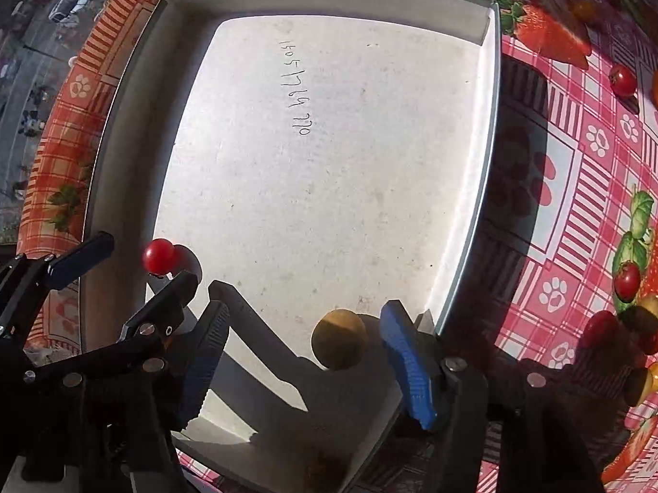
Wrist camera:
Edge to edge, how wide is the brownish round fruit @ (339, 338)?
=> About 1.0 in.
